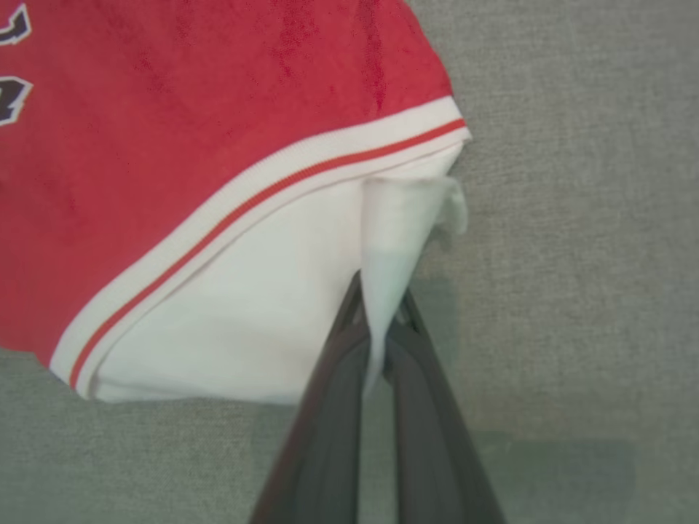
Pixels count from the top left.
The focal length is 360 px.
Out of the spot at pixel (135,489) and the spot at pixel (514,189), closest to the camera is the spot at pixel (514,189).
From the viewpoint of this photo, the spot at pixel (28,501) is 0.14 metres away.
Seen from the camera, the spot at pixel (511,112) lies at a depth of 0.11 metres.
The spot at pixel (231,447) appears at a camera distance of 0.13 metres.
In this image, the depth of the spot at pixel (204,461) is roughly 0.13 metres.
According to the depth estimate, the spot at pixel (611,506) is 0.11 metres from the camera.
